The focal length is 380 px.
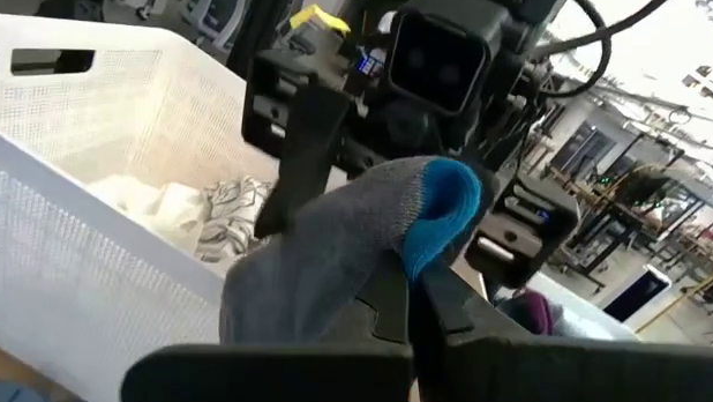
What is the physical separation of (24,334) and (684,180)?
580.6 cm

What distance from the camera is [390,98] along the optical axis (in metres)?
0.19

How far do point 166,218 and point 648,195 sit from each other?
5.36 metres

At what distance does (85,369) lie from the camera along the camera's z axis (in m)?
0.28

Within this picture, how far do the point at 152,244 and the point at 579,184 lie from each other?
5.37 m

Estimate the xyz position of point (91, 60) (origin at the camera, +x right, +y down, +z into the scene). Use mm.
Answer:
(-271, -144, 382)

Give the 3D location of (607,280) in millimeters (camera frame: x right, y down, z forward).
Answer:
(2672, 842, 3916)

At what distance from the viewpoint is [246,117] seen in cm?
21.8

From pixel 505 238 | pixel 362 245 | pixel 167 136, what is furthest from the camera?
pixel 167 136

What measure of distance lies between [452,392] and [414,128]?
149 millimetres

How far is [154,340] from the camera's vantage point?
0.25 meters

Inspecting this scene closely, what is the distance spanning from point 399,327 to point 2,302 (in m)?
0.34

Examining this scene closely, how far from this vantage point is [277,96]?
20.9 cm

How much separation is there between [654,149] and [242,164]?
552.1cm

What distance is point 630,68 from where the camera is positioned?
4506mm

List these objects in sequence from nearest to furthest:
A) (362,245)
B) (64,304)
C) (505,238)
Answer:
(362,245) → (505,238) → (64,304)

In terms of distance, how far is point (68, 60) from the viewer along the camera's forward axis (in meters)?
0.37

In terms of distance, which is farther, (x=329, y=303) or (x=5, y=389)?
(x=5, y=389)

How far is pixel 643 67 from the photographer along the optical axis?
14.617 ft

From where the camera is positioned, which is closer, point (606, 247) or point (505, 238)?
point (505, 238)

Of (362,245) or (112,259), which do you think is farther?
(112,259)

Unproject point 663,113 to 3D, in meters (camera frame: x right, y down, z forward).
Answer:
(3.730, -1.056, 4.462)

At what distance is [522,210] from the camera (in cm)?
18.1
